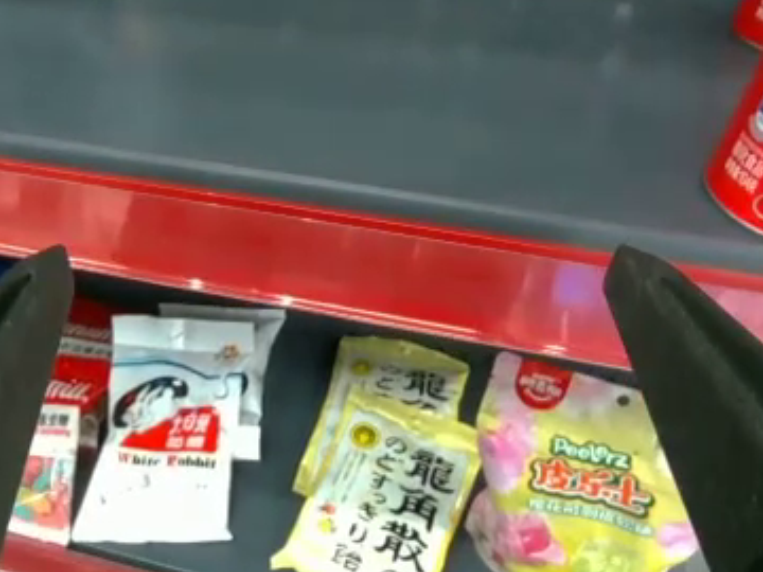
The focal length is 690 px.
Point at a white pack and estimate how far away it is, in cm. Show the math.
Pixel: (160, 492)
Opposite edges: (150, 541), (177, 318)
Apparent span = sqrt((177 - 150)^2 + (541 - 318)^2) = 225 px
Physical span: about 20.6 cm
Depth = focal length * physical span / apparent span = 690 * 20.6 / 225 = 63.2 cm
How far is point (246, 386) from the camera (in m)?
0.67
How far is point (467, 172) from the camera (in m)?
0.25
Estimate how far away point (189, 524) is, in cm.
59.3
